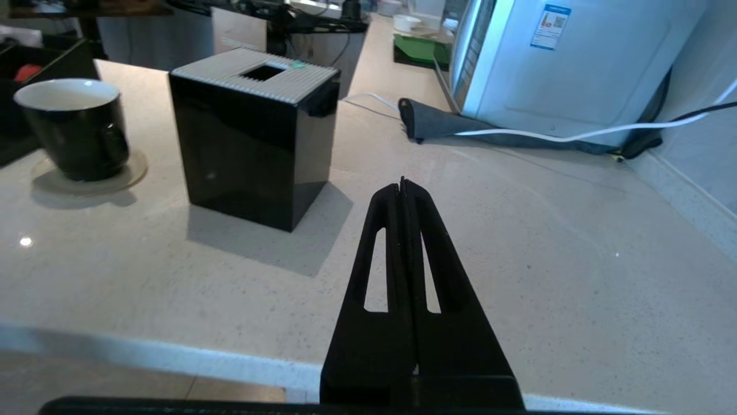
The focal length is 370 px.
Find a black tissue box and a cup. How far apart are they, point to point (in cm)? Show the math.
Black tissue box: pixel (253, 133), depth ≈ 35.3 cm
Cup: pixel (72, 127), depth ≈ 37.9 cm
Difference across the image ≈ 19.8 cm
Depth difference = 37.9 - 35.3 = 2.6 cm
Distance = sqrt(difference across the image^2 + depth difference^2) = sqrt(19.8^2 + 2.6^2) = 20.0 cm
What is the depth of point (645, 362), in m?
0.35
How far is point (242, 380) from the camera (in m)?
0.31
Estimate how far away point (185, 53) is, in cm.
170.9
